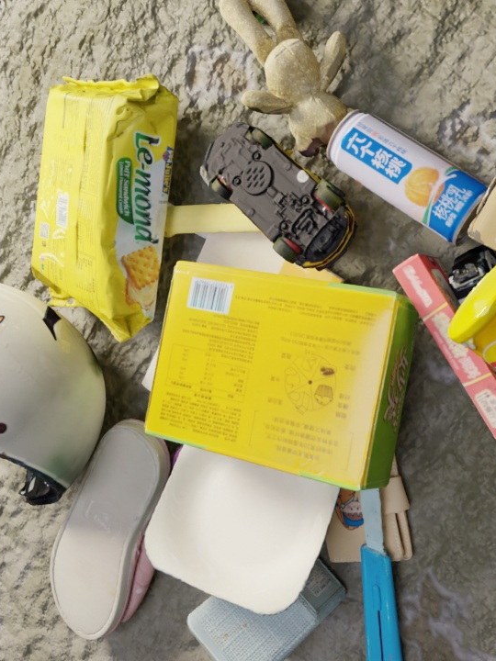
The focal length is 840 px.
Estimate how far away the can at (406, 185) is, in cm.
68.6
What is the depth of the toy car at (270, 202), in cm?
71.1
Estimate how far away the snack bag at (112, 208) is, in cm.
82.1
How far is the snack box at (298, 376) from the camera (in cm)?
70.9
